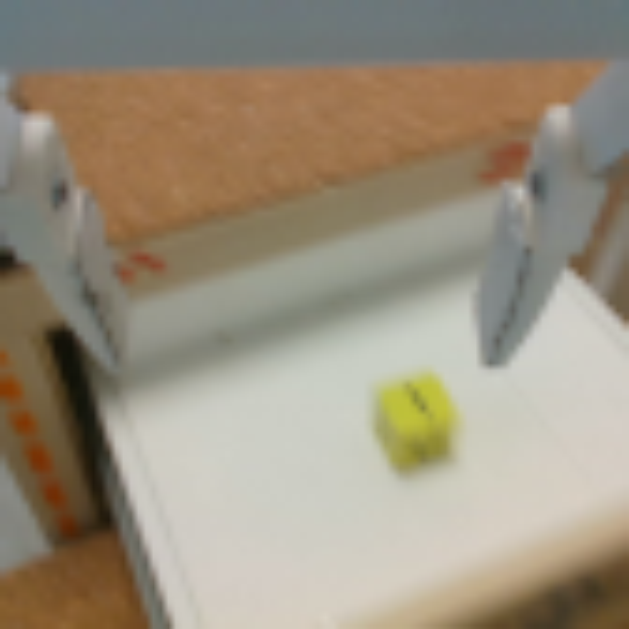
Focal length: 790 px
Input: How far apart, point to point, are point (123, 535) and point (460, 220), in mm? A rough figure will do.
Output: Around 284 mm
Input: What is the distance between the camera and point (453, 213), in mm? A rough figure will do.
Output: Around 515 mm
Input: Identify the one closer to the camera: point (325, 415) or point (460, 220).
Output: Point (325, 415)
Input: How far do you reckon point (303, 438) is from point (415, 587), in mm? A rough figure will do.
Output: Around 97 mm
